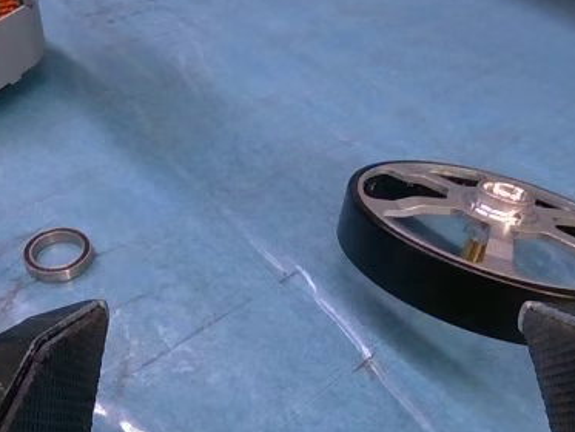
### In the actual world, the spoked rotor seen at <497, 252> is how far from pixel <216, 25>? Reply in plain English.
Around 206 mm, point to point.

### Pixel <404, 340> to pixel <384, 222>, how far? Reply in plain English.
roughly 42 mm

### Please tell me the depth of the spoked rotor seen at <497, 252> as seen from the camera. Reply in plain English.
The depth is 162 mm.

### Depth reading at pixel <404, 340>? Reply in plain English.
Roughly 176 mm.

### Along the viewing direction, how far away is pixel <481, 409>? Reply in plain English.
It's about 163 mm away.

### Which lies at the greater depth: pixel <216, 25> or pixel <384, 222>? Reply in plain English.
Pixel <216, 25> sits farther back.

